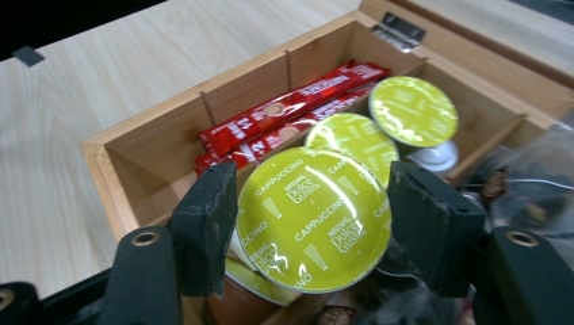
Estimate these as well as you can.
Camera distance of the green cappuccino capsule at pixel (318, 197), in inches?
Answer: 3.8
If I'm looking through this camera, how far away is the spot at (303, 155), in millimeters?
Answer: 104
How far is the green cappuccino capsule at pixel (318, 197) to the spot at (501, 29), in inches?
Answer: 15.1
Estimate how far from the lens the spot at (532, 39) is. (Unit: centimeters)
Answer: 32.8
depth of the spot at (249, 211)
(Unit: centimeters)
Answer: 9.7
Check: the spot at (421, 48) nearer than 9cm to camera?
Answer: nope
